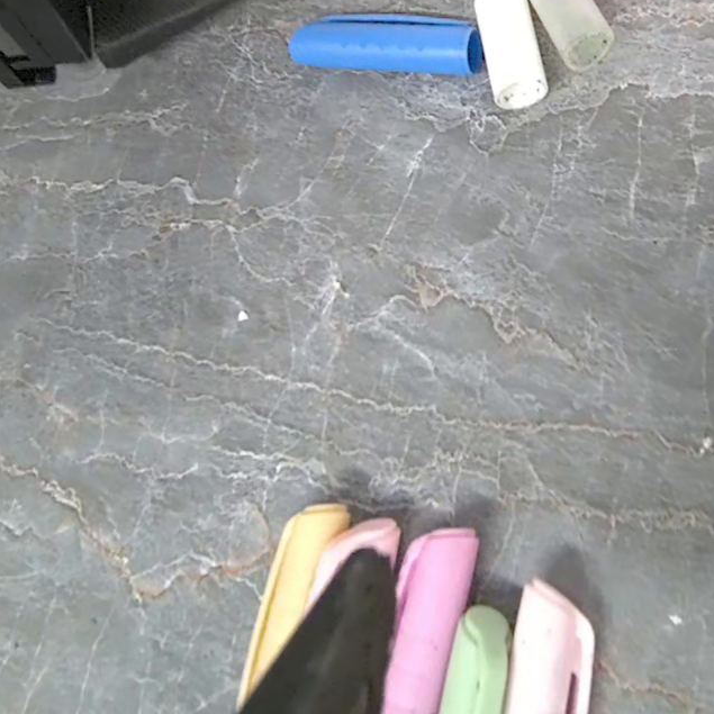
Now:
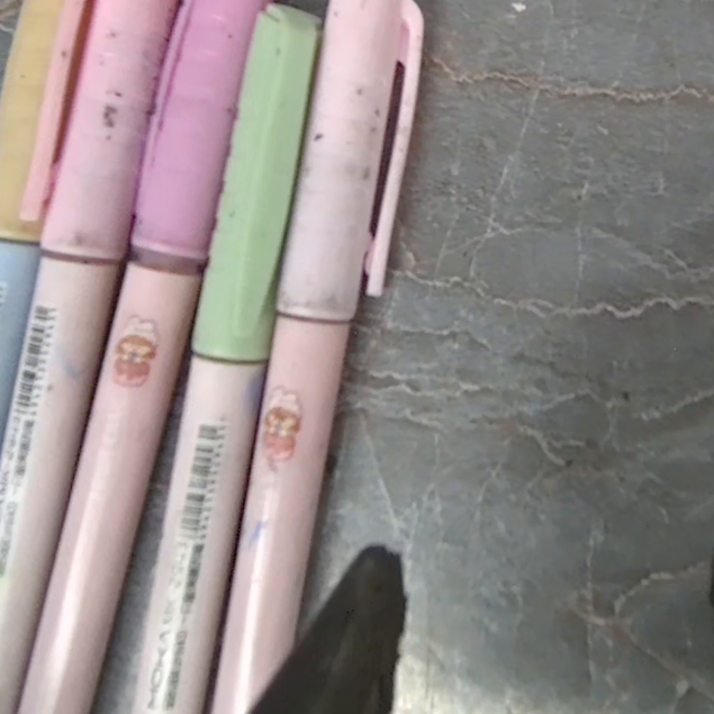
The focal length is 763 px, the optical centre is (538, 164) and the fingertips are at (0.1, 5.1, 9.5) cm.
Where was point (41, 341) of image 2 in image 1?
out of view
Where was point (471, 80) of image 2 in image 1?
[634, 689]
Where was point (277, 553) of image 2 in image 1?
out of view
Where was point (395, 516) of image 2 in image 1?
out of view
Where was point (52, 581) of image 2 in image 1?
out of view
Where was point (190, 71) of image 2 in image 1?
[401, 681]
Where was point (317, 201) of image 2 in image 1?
out of view
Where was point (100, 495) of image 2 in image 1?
out of view
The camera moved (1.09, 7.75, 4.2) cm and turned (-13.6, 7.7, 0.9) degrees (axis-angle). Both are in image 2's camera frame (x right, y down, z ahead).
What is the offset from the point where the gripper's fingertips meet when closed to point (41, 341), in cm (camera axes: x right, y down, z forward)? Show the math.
Same point in image 1: out of view, so can't triangulate
Depth by eye ≈ 13.1 cm
Right of the camera ≈ -8.6 cm
Down from the camera ≈ 2.8 cm
From the fingertips = (right, down, depth) − fingertips = (-8.6, 2.8, 13.1) − (0.1, 5.1, 9.5) = (-8.7, -2.3, 3.6) cm
Between the fingers? no
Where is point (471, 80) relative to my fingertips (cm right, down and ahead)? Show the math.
Same point in image 1: (634, 689)
Lens distortion: small, but non-square pixels can throw off triangulation
Depth by eye ≈ 14.2 cm
Right of the camera = (x − centre x) × depth ÷ focal length = (471 − 538) × 14.2 ÷ 763 = -1.2 cm
Down from the camera = (y − centre y) × depth ÷ focal length = (80 − 164) × 14.2 ÷ 763 = -1.6 cm
From the fingertips = (right, down, depth) − fingertips = (-1.2, -1.6, 14.2) − (0.1, 5.1, 9.5) = (-1.3, -6.7, 4.7) cm
Between the fingers? no
